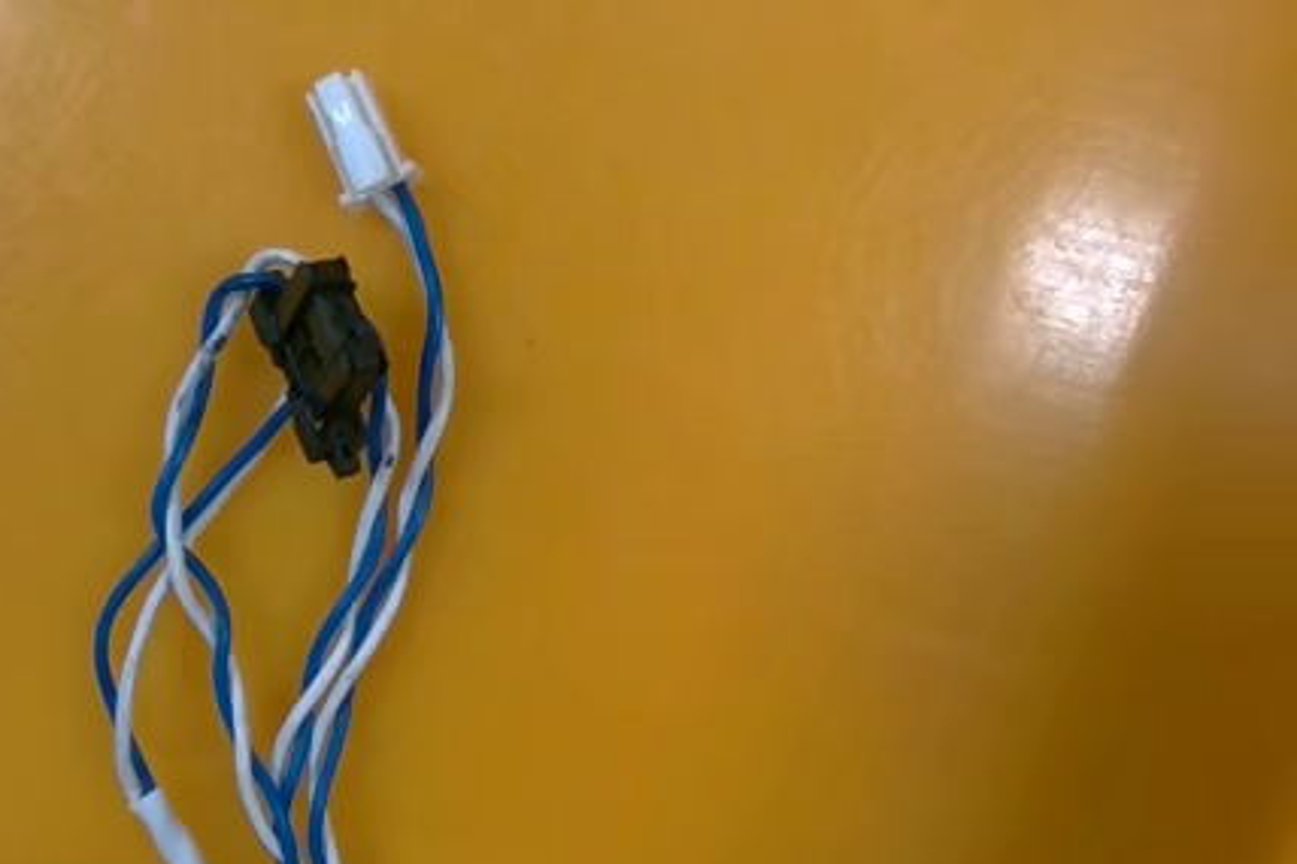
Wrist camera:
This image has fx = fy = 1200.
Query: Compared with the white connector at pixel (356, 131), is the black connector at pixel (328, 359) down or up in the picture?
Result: Down.
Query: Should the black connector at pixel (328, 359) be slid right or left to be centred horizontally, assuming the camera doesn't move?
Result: Right.
